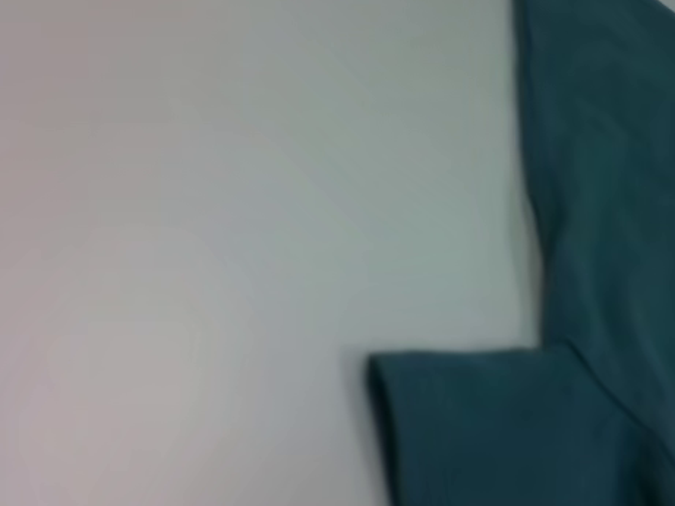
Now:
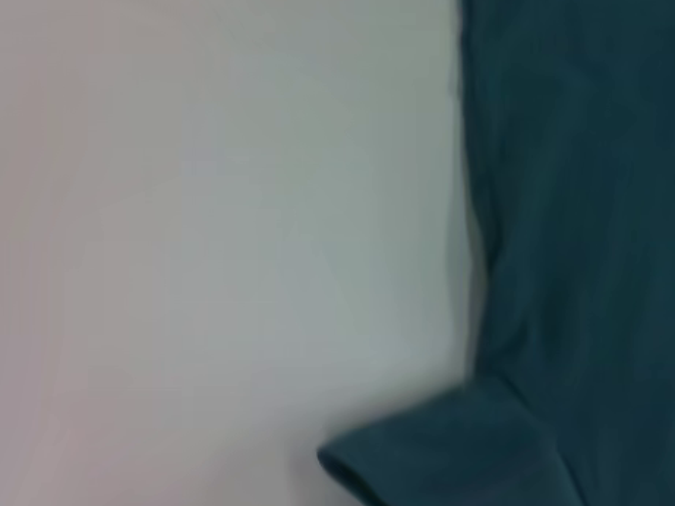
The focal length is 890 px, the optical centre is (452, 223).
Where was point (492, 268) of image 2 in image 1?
[550, 256]
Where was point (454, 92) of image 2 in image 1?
[512, 104]
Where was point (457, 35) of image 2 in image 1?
[514, 63]
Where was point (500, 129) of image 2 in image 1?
[554, 144]
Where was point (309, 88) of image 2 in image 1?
[381, 52]
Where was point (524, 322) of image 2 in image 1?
[584, 310]
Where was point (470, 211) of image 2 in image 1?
[528, 202]
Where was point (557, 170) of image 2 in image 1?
[607, 194]
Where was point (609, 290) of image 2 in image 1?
[661, 311]
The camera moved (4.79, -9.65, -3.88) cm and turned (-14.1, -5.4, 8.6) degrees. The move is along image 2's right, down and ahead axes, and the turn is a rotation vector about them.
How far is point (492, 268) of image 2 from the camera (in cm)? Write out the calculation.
Match in image 1: (550, 256)
Lens distortion: small
Without the rotation = (550, 256) rotated by (14.1, 5.4, -8.6) degrees = (627, 11)
Shift in y = 11 - 268 = -257 px
Pixels from centre = 11 - 223 = -212 px
Depth = (focal length * move down - pixels from centre * move ahead) / shift = (890 * (-9.65) - (-212) * (-3.88)) / (-257) = (-8588.5 - 822.56) / (-257) = -9411.06 / (-257) = 36.6 cm
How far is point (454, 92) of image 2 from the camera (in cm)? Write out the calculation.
Match in image 1: (512, 104)
Lens distortion: small
Without the rotation = (512, 104) rotated by (14.1, 5.4, -8.6) degrees = (567, -148)
Shift in y = -148 - 92 = -240 px
Pixels from centre = -148 - 223 = -371 px
Depth = (focal length * move down - pixels from centre * move ahead) / shift = (890 * (-9.65) - (-371) * (-3.88)) / (-240) = (-8588.5 - 1439.48) / (-240) = -10027.98 / (-240) = 41.8 cm
